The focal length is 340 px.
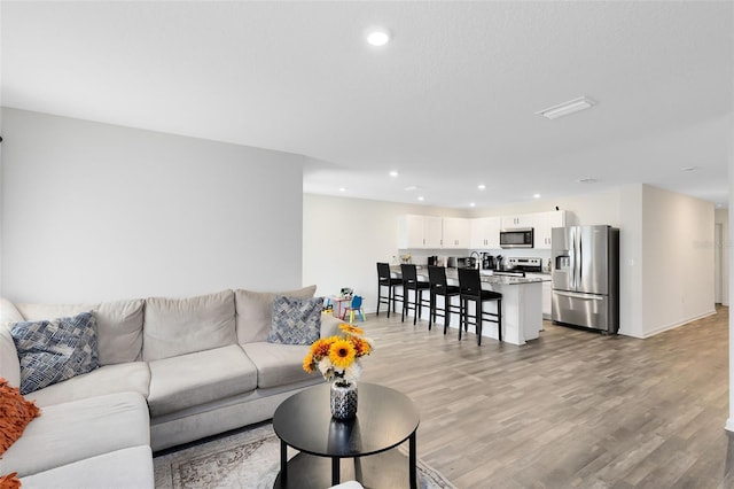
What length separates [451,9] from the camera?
1.50 meters

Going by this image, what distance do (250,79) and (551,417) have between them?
3.36m

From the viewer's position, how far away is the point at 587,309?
5543 millimetres

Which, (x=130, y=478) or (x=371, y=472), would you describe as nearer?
(x=130, y=478)

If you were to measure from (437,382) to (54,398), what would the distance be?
2978 mm

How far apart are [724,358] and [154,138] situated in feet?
22.7

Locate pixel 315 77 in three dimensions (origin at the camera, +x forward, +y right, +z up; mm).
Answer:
(2123, -320, 1047)

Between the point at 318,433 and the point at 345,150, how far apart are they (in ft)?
9.07

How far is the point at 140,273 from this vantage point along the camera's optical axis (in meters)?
3.04

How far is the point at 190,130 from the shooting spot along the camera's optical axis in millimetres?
3094

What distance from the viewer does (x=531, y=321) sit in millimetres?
5082

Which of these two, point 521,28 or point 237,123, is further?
point 237,123

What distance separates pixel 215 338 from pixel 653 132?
4289mm

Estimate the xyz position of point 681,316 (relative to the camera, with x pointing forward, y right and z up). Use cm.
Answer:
(607, 565, -129)

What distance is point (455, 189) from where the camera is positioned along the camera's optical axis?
5.93 m

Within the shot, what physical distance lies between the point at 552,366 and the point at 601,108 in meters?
2.82

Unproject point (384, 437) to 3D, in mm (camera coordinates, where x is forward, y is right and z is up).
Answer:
(1685, 89, -963)

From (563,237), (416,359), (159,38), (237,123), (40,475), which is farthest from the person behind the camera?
(563,237)

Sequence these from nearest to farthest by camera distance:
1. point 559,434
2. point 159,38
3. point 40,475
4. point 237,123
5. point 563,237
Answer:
point 40,475, point 159,38, point 559,434, point 237,123, point 563,237

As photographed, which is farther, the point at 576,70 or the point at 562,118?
the point at 562,118

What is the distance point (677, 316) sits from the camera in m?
5.94

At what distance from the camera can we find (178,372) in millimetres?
2432

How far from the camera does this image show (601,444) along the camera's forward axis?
7.71ft
